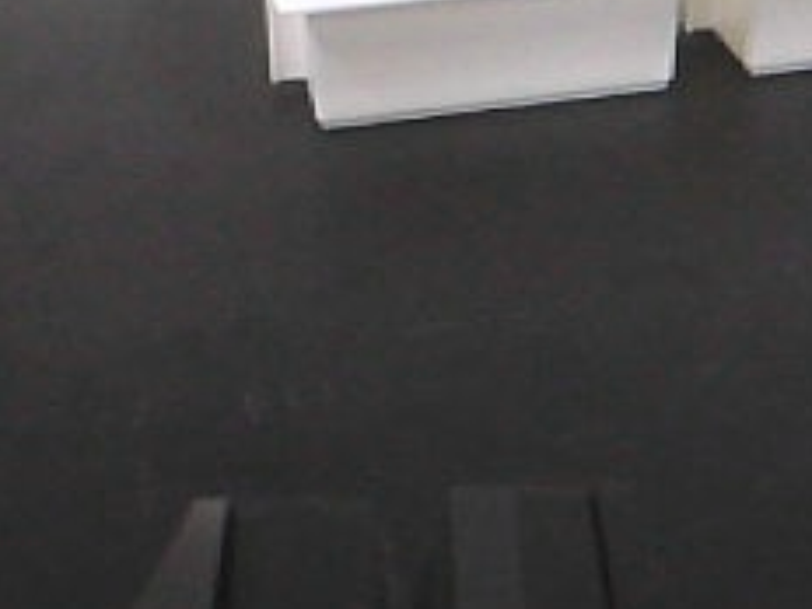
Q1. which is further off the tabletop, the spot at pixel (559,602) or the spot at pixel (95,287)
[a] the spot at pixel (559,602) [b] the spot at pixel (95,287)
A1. a

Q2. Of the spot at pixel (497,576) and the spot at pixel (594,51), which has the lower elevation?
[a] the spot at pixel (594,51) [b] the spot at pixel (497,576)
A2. a

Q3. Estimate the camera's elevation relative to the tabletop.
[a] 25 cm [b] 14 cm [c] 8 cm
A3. a

